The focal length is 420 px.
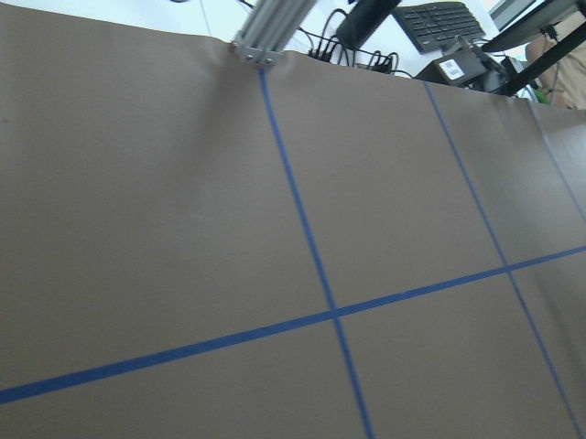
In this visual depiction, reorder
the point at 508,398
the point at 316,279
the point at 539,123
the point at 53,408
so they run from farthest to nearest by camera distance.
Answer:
the point at 539,123
the point at 508,398
the point at 316,279
the point at 53,408

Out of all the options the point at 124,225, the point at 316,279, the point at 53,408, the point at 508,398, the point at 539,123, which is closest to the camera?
the point at 53,408

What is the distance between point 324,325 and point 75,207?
293 mm

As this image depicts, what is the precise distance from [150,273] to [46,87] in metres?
0.219

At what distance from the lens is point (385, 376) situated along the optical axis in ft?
1.685

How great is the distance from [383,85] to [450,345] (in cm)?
47.3

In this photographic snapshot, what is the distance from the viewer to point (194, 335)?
410 millimetres

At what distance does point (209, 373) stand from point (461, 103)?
820mm

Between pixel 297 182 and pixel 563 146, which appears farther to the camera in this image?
pixel 563 146

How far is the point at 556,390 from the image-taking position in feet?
2.289

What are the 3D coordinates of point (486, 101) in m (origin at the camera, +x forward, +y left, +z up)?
(1.024, -0.467, 0.290)

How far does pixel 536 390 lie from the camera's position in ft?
2.187

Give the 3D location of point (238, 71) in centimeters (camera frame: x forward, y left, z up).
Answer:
(59.6, 7.6, 21.0)

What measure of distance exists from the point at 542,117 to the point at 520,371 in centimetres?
82.7

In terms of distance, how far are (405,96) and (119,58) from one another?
534mm

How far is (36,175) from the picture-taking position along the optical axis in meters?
0.391

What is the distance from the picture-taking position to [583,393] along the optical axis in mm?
739

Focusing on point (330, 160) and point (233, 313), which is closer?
point (233, 313)

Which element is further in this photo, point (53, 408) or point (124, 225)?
point (124, 225)

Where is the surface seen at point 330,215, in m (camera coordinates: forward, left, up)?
(0.577, -0.050, 0.008)

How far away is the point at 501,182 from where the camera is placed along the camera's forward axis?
0.892 m

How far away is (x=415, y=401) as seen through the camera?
0.524 metres

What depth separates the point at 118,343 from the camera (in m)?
0.370
